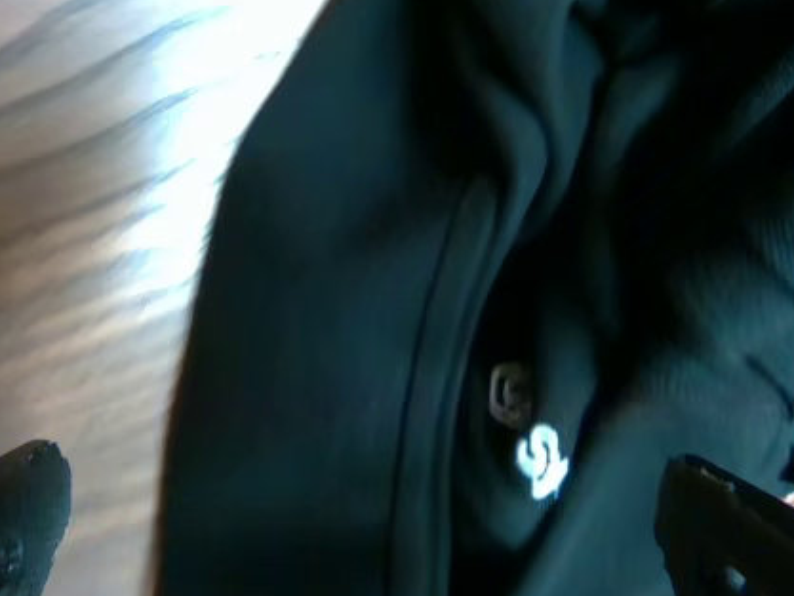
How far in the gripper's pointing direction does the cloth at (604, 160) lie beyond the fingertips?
about 68 mm

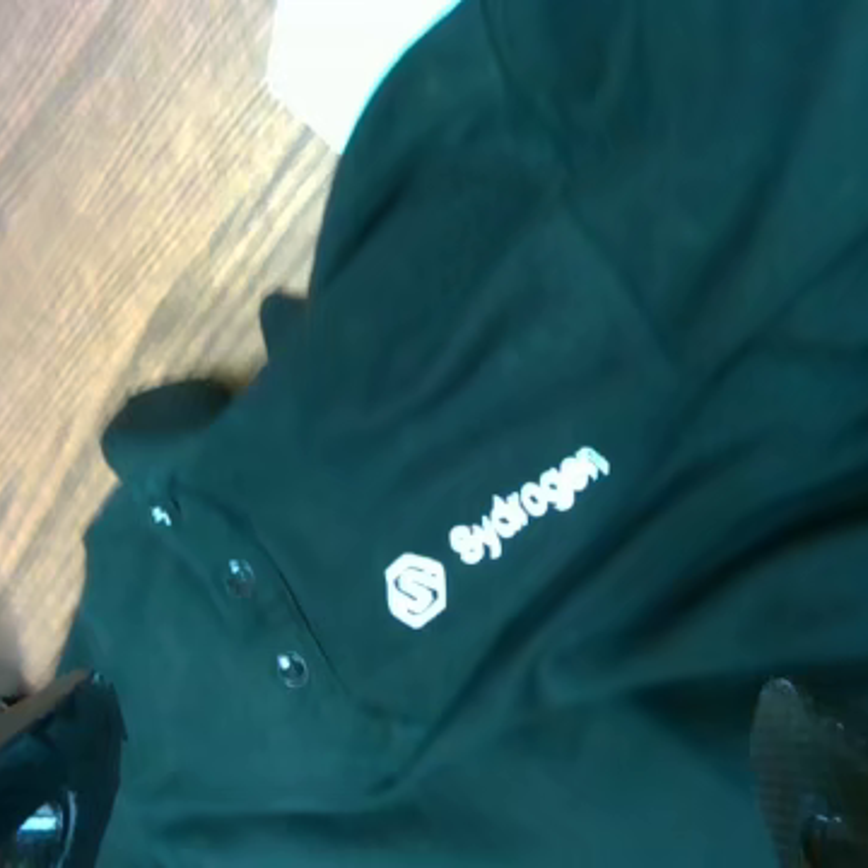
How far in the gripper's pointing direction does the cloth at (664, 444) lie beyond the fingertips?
about 134 mm

